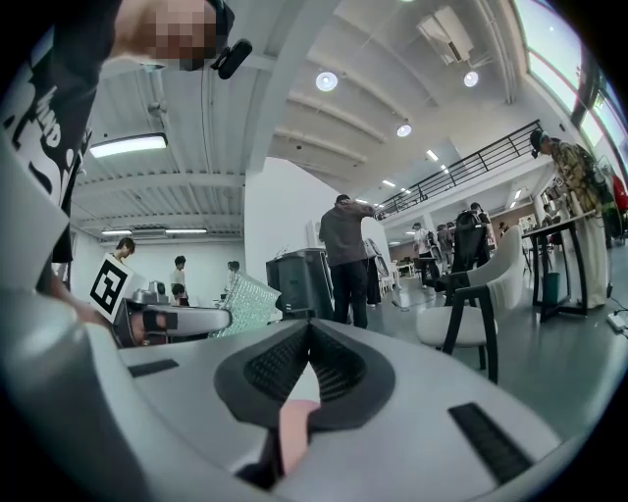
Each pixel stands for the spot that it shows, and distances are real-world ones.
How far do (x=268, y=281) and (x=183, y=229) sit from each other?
135.90 inches

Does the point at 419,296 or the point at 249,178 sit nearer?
the point at 249,178

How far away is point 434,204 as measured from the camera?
4267 millimetres

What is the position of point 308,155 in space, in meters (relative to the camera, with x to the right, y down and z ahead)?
(-0.159, -3.597, 5.327)

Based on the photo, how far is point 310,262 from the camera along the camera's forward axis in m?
1.60

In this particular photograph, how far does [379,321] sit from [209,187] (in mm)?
3763

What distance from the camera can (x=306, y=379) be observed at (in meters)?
0.33

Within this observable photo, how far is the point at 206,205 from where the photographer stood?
119.41 inches

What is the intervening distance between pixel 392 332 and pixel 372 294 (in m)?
1.28

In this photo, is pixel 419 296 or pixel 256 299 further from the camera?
pixel 419 296

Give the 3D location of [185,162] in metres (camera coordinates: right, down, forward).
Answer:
(-1.967, -1.303, 1.689)

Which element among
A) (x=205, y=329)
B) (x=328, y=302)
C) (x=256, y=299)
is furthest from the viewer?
(x=328, y=302)

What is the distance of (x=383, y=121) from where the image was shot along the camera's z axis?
4101 millimetres

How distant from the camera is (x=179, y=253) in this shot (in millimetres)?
3296

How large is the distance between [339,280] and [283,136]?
510.0 cm

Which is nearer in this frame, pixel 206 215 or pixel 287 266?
pixel 287 266

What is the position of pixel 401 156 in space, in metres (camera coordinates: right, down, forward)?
(3.429, -3.453, 4.670)

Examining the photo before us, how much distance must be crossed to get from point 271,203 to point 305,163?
430.1cm

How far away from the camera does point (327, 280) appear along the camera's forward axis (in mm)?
1546

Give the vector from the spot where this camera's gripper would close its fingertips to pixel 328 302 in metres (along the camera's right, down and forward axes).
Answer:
(0.170, 0.538, 1.376)

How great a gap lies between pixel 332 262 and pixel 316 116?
481.6 centimetres

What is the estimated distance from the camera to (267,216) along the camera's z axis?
2207 mm

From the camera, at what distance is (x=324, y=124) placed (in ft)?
13.33

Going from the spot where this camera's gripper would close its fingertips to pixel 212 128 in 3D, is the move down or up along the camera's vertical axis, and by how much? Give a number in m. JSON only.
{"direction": "up", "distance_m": 1.531}

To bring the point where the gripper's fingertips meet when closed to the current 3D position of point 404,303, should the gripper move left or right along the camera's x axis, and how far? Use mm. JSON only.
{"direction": "right", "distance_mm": 1661}

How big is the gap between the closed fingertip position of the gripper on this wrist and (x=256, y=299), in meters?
0.12

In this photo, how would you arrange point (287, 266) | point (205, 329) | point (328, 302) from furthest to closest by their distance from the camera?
point (287, 266) > point (328, 302) > point (205, 329)
